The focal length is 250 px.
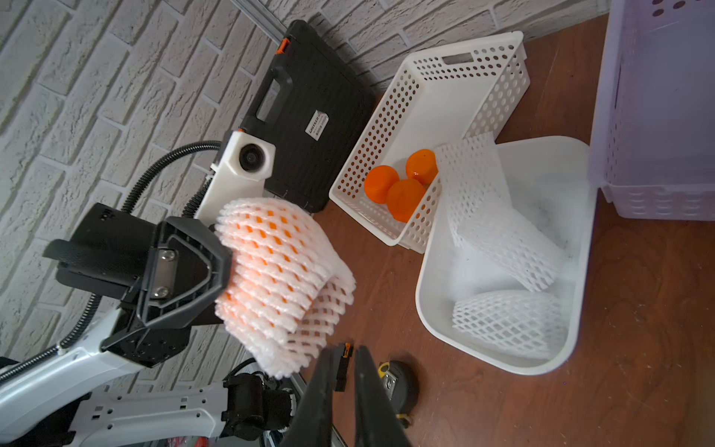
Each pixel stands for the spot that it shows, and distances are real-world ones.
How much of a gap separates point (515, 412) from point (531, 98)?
392 millimetres

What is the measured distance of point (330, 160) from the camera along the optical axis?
0.685 m

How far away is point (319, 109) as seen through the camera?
637 mm

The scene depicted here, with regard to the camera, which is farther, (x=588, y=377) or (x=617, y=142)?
(x=617, y=142)

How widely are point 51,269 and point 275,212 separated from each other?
68.4 centimetres

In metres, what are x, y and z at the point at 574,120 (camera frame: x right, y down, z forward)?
(0.298, -0.120, 0.324)

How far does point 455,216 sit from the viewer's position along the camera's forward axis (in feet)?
1.118

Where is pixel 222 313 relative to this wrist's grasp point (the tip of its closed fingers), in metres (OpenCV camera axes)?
(-0.064, -0.006, 0.034)

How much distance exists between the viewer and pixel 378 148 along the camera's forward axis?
57.8 cm

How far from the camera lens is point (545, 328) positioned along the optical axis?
23.7cm

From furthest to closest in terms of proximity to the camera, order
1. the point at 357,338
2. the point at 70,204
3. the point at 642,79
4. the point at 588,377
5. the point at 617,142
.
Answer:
1. the point at 70,204
2. the point at 357,338
3. the point at 642,79
4. the point at 617,142
5. the point at 588,377

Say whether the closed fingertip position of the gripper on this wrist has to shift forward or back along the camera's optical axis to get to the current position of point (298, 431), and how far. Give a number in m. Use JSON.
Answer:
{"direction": "back", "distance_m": 0.035}

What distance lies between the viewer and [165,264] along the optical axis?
158 mm

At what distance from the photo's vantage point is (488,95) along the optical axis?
13.63 inches

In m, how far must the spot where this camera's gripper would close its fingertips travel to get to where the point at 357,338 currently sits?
0.398

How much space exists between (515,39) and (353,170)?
1.118ft

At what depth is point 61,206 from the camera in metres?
0.508

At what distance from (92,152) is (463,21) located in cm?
77.6

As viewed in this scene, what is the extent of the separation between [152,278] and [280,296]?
10.3 cm

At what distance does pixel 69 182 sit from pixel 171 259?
57.8 centimetres

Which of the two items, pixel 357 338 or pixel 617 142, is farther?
pixel 357 338

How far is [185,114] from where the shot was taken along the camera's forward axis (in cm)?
60.5

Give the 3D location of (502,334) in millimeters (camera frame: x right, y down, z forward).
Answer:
(162, 111, 258)

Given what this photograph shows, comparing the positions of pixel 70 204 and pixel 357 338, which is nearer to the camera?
pixel 357 338

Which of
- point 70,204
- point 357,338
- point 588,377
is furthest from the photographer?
point 70,204

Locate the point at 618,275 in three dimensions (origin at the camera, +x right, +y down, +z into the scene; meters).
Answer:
(0.270, 0.052, 0.247)

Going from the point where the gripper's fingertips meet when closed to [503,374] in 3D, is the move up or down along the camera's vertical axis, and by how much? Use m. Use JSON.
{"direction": "down", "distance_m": 0.116}
